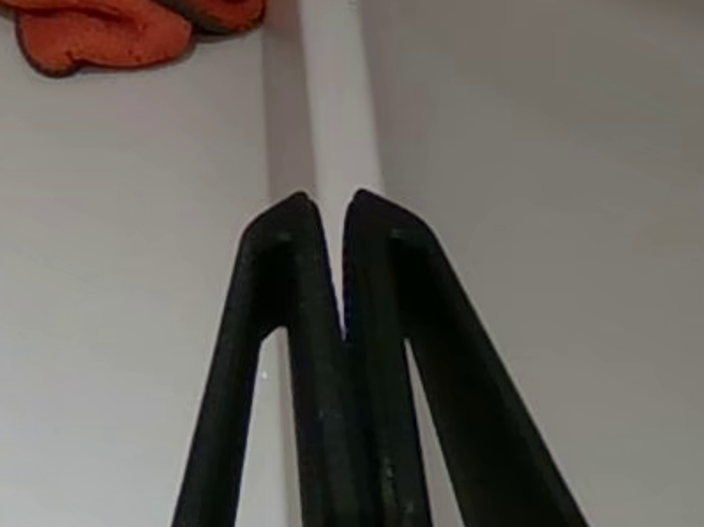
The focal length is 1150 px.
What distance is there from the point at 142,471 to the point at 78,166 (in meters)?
0.103

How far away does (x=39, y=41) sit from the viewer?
35.3cm

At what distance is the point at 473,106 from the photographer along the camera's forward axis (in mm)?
413

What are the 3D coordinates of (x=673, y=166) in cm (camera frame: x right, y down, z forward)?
(11.7, -3.5, 43.8)

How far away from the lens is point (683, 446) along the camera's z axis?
0.356 meters

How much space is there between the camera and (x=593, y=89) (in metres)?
0.453

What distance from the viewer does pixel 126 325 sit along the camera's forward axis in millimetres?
302

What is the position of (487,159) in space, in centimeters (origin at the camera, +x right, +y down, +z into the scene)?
(4.5, -3.6, 40.3)

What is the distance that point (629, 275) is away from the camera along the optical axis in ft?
1.302

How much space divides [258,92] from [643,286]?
0.144 m

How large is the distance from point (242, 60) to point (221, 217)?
0.215 feet

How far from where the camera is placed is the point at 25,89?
35.2 cm

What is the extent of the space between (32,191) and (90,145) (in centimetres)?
2.5

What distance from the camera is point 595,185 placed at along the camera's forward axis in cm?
42.0

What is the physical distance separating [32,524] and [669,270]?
0.237m

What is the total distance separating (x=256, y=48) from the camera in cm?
37.2

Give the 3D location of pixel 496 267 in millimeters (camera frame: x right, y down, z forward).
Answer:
(46, 1, 378)
